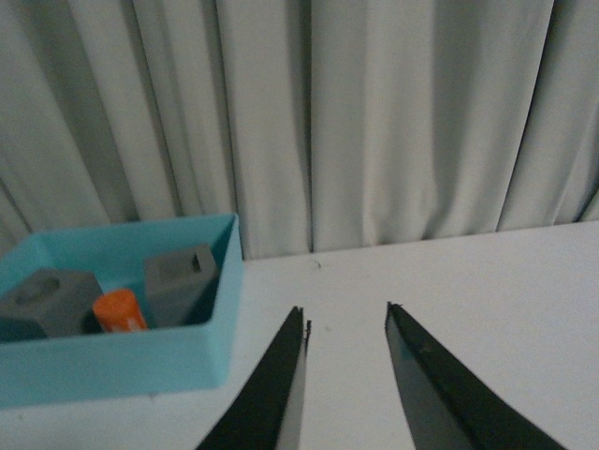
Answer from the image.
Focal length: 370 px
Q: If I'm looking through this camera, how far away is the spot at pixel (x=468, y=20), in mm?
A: about 474 millimetres
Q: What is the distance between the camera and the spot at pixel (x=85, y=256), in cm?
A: about 58.3 centimetres
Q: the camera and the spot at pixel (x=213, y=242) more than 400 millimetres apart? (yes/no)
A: yes
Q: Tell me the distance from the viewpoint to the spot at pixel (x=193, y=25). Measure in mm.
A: about 438 millimetres
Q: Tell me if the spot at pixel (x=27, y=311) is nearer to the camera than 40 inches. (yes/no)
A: yes
